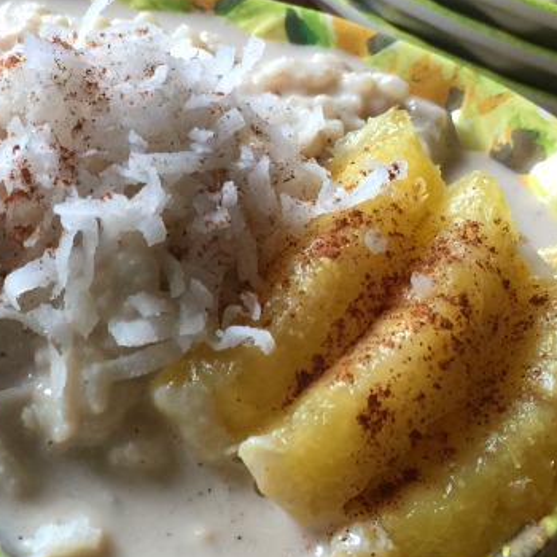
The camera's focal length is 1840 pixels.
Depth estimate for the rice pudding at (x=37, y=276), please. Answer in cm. around 27.4 cm
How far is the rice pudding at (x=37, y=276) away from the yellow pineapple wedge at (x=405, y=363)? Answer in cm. around 5.6 cm
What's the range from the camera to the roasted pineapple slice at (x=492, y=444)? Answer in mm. around 259 mm
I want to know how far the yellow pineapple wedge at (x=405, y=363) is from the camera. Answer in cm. around 26.0 cm
